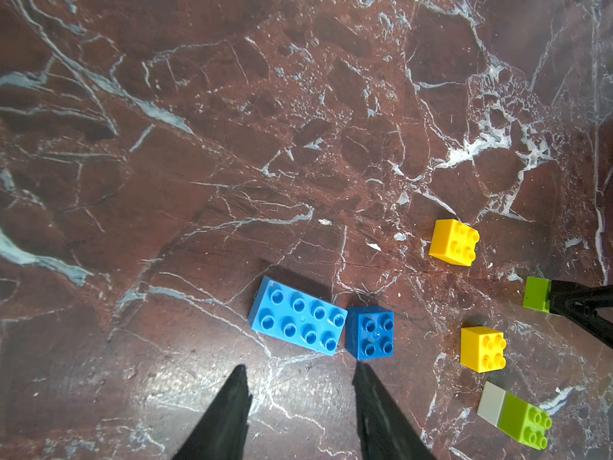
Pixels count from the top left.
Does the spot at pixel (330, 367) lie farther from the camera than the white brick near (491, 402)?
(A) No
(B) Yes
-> A
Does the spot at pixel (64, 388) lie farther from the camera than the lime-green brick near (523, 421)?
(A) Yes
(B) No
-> B
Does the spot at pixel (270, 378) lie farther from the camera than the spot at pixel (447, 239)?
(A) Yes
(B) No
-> B
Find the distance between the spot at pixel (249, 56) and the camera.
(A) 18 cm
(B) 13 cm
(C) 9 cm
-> A
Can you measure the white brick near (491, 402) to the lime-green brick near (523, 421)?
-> 3 cm
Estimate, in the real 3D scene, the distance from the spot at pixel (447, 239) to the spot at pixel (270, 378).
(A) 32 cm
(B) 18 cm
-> B
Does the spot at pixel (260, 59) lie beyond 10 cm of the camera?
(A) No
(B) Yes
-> B
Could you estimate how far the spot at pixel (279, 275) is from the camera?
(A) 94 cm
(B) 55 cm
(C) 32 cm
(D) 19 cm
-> D
